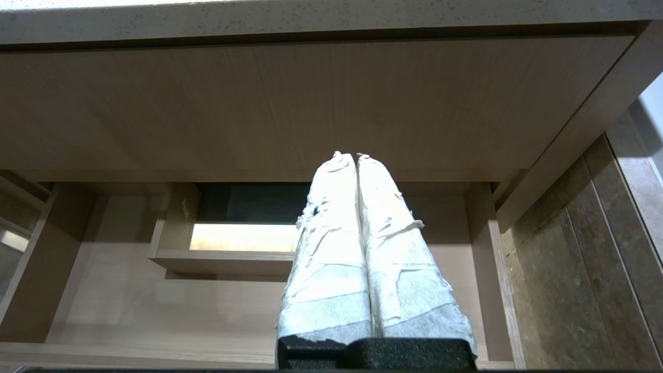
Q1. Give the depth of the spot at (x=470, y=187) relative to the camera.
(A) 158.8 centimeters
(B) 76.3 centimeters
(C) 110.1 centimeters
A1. B

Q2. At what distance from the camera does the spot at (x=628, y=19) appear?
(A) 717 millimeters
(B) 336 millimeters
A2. B

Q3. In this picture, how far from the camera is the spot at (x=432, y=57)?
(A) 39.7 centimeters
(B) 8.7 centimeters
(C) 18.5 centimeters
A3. A

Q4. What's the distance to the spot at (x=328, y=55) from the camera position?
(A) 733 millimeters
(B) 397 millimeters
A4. B

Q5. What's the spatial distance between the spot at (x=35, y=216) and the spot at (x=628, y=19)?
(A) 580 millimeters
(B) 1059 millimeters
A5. B

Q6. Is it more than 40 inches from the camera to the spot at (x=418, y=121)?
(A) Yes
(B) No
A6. B

